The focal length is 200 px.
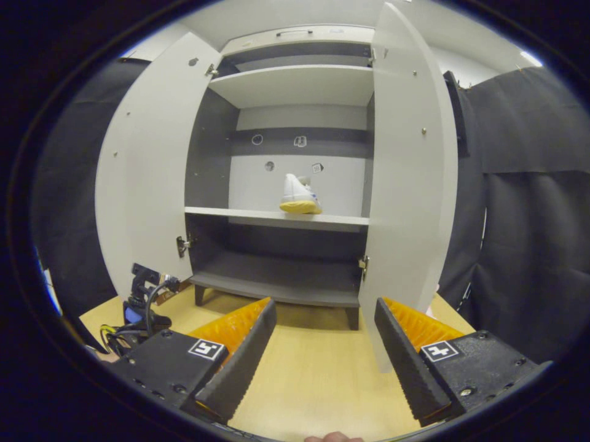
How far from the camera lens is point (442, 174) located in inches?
4.84

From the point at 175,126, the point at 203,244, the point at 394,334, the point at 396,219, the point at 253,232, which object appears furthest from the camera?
the point at 253,232

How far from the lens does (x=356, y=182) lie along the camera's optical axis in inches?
24.76

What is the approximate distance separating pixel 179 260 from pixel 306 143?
583 millimetres

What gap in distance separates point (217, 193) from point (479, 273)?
139.6cm

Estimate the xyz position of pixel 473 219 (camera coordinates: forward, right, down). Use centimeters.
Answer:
(72.6, 93.6, -1.8)

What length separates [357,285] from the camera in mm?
453

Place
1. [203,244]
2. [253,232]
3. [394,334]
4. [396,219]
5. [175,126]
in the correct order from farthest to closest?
[253,232] → [203,244] → [175,126] → [396,219] → [394,334]

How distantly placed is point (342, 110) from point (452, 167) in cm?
63.8

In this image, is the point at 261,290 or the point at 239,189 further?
the point at 239,189

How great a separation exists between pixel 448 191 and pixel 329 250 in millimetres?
551

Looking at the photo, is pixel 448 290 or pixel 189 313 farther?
pixel 448 290

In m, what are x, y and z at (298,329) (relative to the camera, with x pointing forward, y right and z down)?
(0.432, -0.002, 0.314)

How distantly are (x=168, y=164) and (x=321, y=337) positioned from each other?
0.603 meters

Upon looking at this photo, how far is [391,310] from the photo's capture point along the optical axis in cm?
11.2

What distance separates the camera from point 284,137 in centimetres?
66.3

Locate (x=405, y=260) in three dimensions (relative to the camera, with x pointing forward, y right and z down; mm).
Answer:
(186, 119, 49)

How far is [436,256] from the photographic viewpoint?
0.427ft

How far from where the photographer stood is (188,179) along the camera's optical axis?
18.95 inches

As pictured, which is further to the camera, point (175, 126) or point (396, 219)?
point (175, 126)

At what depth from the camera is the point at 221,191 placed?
673 mm

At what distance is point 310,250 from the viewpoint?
66.7 cm

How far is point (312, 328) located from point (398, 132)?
1.689 ft
